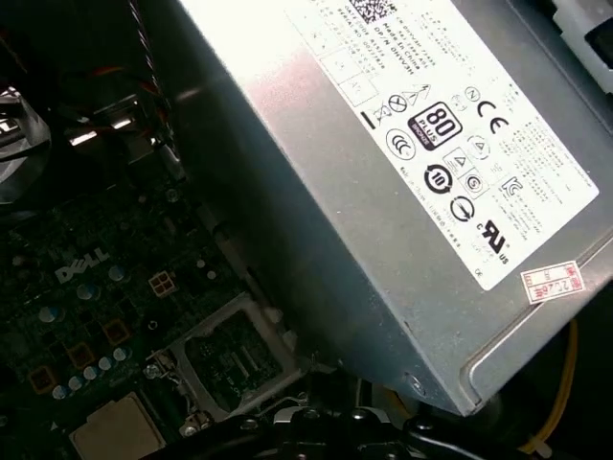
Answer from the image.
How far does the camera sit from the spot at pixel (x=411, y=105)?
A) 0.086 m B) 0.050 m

A

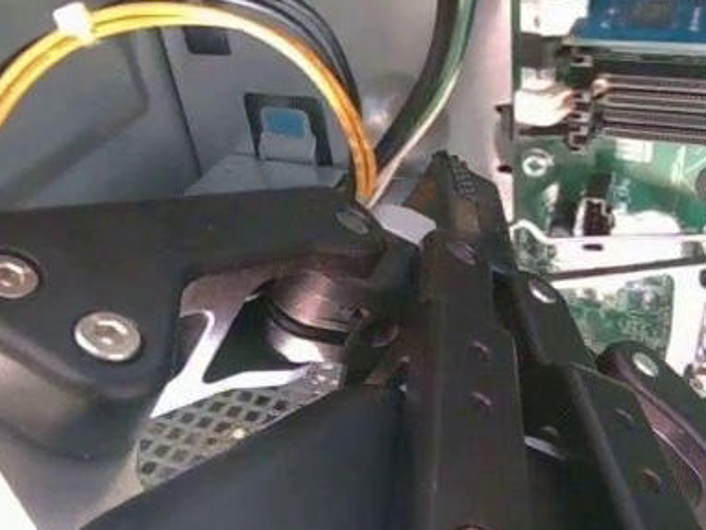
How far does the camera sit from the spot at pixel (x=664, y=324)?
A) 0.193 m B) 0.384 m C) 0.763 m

A

